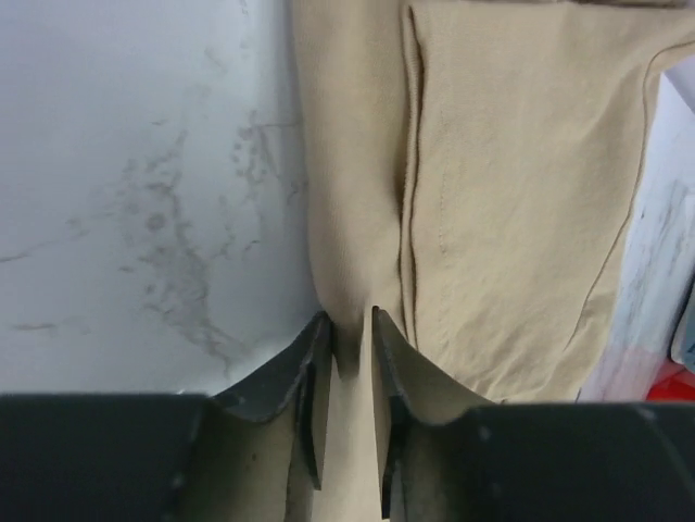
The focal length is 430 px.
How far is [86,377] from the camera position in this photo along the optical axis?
0.360ft

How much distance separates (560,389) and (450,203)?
180 mm

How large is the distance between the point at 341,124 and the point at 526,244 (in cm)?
13.0

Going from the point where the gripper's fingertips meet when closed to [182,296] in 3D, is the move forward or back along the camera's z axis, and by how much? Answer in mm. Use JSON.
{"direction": "back", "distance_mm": 30}

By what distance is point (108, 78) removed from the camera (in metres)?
0.094

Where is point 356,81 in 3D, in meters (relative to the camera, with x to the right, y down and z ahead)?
(0.001, -0.055, 0.128)

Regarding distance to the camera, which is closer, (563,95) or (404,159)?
(404,159)

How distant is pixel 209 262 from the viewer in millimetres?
122

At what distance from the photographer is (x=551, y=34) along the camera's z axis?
0.181 meters

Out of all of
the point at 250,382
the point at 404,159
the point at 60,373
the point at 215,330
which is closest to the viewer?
the point at 250,382

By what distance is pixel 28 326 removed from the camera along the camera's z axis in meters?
0.098

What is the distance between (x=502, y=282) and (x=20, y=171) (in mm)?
190

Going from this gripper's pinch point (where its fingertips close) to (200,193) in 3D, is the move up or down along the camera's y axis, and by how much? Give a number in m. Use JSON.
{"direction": "up", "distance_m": 0.037}

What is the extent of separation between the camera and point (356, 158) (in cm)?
13.5

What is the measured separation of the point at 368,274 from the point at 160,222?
70 millimetres

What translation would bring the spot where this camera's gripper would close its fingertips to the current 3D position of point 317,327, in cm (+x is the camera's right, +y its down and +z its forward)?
(-0.9, 0.0, -2.8)

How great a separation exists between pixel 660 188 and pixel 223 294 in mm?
375

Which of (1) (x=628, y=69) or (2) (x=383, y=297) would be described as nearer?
(2) (x=383, y=297)

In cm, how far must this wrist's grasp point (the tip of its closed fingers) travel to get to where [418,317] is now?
3.9

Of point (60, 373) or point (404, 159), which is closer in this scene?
point (60, 373)

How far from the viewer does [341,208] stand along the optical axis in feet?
0.444

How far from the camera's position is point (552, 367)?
0.264 metres

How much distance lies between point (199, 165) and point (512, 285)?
6.47 inches

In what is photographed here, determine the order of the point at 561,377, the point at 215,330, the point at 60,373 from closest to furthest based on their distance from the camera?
the point at 60,373, the point at 215,330, the point at 561,377

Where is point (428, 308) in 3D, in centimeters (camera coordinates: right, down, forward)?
(3.1, 1.9, 17.8)

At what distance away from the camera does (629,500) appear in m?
0.029

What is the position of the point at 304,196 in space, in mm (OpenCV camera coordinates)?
(-15, -21, 134)
